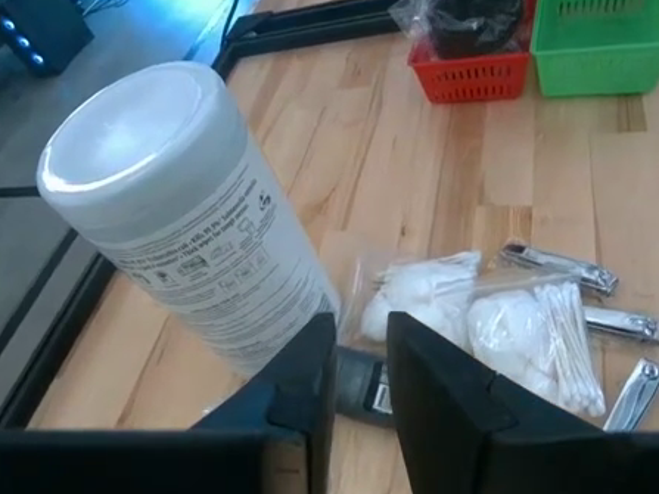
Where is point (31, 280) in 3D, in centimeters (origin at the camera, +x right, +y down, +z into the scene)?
(-126.8, 14.4, 199.8)

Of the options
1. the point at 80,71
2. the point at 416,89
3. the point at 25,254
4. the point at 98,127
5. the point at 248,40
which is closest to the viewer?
the point at 98,127

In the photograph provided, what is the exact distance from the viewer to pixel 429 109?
0.503 m

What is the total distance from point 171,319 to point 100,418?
0.099 metres

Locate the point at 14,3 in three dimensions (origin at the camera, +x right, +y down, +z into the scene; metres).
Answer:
(-2.019, -1.556, 3.006)

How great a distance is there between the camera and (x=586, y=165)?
0.399 meters

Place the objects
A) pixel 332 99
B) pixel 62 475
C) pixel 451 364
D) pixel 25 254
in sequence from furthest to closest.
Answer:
pixel 25 254 > pixel 332 99 > pixel 451 364 > pixel 62 475

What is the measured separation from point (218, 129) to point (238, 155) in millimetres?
17

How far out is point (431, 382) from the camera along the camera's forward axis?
0.243 feet

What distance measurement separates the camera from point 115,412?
0.391 metres

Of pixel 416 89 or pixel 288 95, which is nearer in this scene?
pixel 416 89

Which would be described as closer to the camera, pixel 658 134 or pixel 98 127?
pixel 98 127

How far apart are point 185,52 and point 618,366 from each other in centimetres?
299.6

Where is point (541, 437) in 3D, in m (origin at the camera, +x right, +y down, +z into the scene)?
(0.025, 0.022, 0.056)

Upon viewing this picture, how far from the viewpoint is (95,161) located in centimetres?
22.1

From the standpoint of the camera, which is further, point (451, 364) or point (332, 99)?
point (332, 99)

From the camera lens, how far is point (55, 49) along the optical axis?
326.1cm

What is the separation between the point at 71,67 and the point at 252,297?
145.84 inches

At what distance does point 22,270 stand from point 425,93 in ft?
6.998

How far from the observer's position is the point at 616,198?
1.217 feet

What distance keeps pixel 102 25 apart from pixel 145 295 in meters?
3.877

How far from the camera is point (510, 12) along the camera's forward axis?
0.465 m

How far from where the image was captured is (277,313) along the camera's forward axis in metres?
0.297
